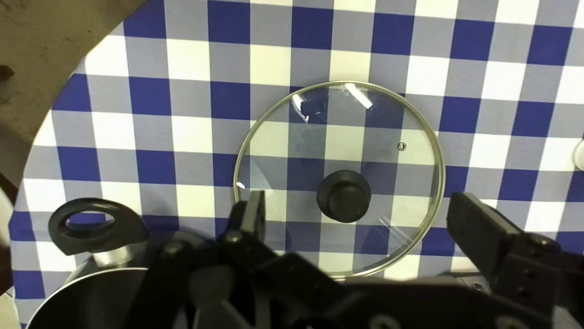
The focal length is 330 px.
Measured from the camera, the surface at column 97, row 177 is 0.392 metres away.
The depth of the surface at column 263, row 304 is 0.099 metres.
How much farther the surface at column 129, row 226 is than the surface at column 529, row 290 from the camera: 0.210 metres.
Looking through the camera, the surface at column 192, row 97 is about 0.370 metres away.
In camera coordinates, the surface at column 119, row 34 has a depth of 0.350 metres.
